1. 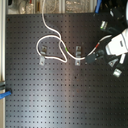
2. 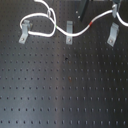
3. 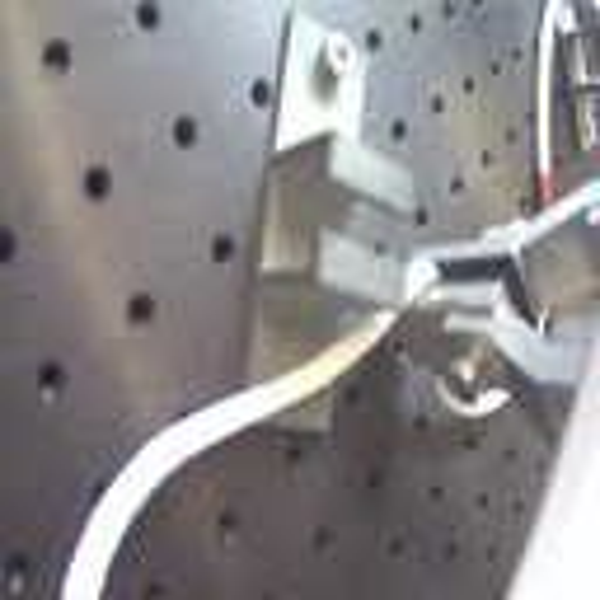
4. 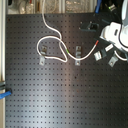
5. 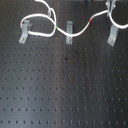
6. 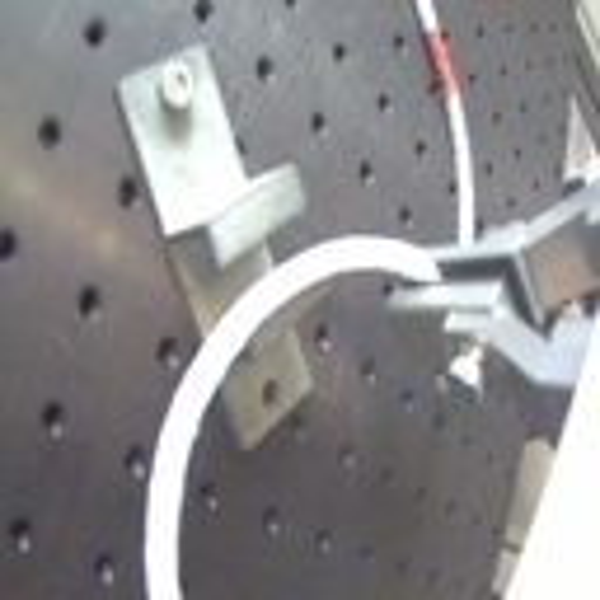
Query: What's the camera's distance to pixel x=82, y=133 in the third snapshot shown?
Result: approx. 10.2 cm
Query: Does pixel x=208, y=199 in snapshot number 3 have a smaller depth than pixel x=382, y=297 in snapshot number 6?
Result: yep
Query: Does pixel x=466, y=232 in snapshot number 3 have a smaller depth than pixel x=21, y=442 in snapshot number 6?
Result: nope
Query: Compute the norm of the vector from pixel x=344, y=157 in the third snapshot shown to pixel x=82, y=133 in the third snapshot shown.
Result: approx. 6.1 cm
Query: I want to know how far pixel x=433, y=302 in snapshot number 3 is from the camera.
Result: approx. 12.2 cm
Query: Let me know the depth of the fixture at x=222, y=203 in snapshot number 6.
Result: approx. 12.0 cm
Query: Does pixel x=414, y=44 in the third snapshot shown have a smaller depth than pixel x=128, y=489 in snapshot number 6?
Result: nope
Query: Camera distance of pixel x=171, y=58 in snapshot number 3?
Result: approx. 11.5 cm
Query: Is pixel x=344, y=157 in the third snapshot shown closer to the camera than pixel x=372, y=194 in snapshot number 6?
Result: yep
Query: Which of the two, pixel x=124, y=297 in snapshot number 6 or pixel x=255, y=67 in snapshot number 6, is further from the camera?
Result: pixel x=255, y=67 in snapshot number 6
